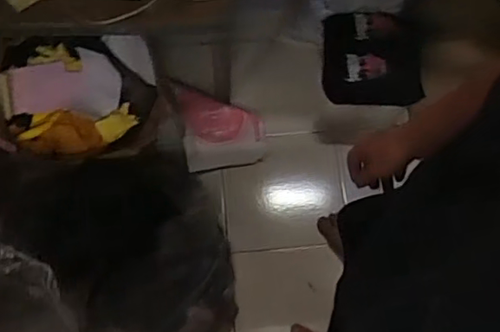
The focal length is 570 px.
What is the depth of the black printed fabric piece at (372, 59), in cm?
140.2
